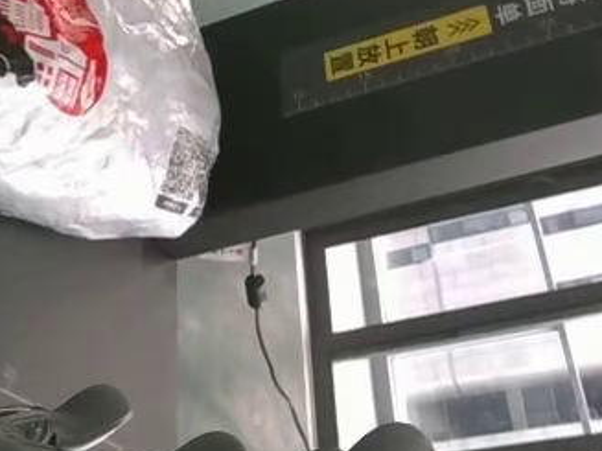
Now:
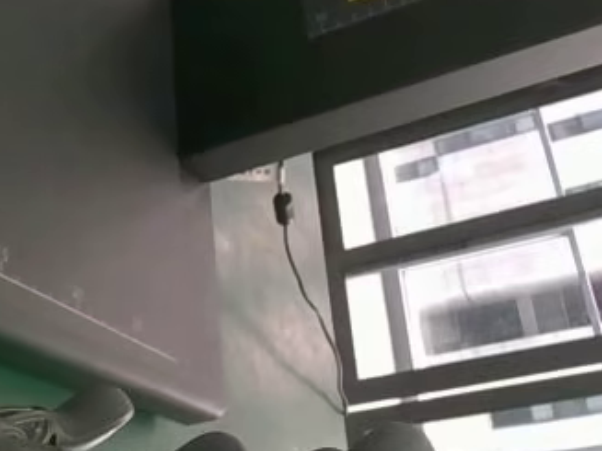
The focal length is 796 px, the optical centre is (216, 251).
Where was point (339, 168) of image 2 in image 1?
[331, 250]
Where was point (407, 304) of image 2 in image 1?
[395, 391]
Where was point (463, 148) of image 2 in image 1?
[455, 237]
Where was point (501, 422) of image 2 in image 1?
out of view
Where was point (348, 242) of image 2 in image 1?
[337, 325]
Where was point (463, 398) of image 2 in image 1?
out of view
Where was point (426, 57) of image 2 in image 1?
[404, 142]
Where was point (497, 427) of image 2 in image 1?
out of view
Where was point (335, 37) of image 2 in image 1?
[313, 117]
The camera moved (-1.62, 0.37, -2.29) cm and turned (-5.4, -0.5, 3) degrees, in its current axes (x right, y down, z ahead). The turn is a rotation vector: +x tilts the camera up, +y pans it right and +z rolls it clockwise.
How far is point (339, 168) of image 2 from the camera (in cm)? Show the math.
In image 1: (331, 250)
Lens distortion: small
With the camera's turn undone = (331, 250) rotated by (5.4, 0.5, -3) degrees = (337, 168)
Parallax in x = 337 - 339 = -2 px, too small to triangulate
Depth ~ 355.1 cm
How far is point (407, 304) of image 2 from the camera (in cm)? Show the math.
In image 1: (395, 391)
Lens distortion: small
With the camera's turn undone = (395, 391) rotated by (5.4, 0.5, -3) degrees = (405, 305)
Parallax in x = 405 - 407 = -2 px, too small to triangulate
Depth ~ 322.0 cm
